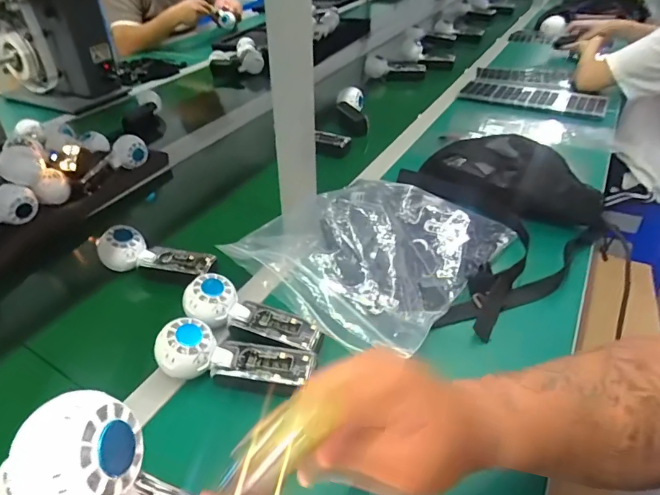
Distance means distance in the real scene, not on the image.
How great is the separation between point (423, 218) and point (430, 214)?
2.1cm

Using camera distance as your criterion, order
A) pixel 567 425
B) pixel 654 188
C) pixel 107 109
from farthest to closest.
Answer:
pixel 654 188, pixel 107 109, pixel 567 425

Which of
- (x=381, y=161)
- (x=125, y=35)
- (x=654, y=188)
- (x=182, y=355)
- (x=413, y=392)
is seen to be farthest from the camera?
(x=125, y=35)

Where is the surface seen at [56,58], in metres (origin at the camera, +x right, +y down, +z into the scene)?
(-0.734, -0.507, 1.138)

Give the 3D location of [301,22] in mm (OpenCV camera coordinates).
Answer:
(-33, -251, 499)

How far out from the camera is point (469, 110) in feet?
3.757

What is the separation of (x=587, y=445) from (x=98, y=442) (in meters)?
0.324

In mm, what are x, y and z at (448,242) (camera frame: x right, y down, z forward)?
(164, -6, 647)

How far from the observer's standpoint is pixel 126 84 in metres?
1.284

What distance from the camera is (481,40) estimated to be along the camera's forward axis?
158.9cm

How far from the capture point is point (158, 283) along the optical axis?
625 mm

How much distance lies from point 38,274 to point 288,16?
59.6cm

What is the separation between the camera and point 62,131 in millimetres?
919

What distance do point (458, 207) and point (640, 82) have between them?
715 mm

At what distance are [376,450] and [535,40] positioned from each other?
5.383ft

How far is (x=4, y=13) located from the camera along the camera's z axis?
109.0 cm

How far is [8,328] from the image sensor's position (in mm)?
694

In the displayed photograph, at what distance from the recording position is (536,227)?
2.353 ft

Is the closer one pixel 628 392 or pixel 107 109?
pixel 628 392

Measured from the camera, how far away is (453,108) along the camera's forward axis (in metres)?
1.132

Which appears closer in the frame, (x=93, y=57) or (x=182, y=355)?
(x=182, y=355)

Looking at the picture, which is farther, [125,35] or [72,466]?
[125,35]

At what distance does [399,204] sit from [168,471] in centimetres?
45.6
